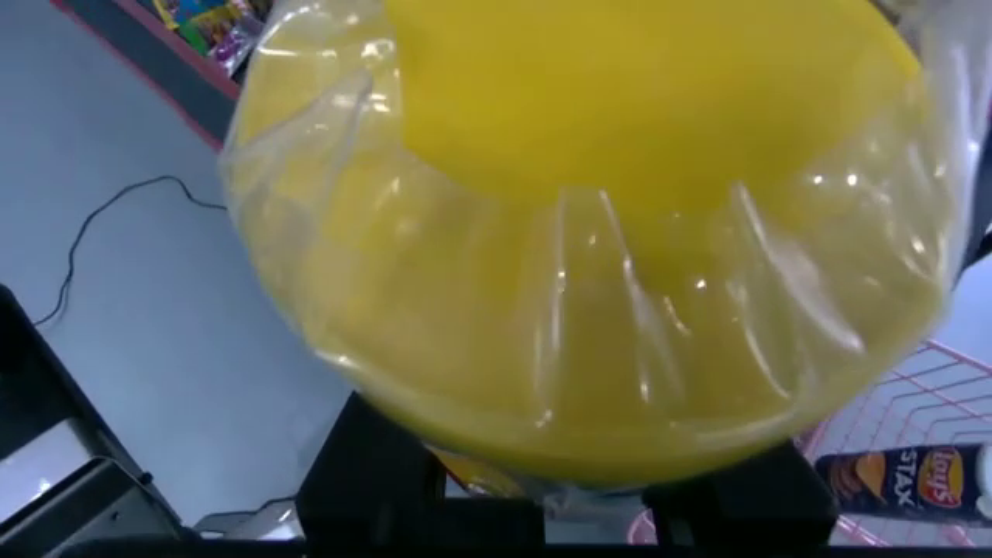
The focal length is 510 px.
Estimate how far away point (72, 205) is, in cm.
155.9
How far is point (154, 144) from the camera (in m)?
1.628
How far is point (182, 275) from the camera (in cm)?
145.7
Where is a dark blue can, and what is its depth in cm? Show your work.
Position in the image: (915, 476)
Edge pixels: (902, 448), (902, 518)
Span in the image = 518 - 448 = 70 px
True span ≈ 6.1 cm
Distance = focal length * true span / span in the image = 510 * 6.1 / 70 = 44.4 cm
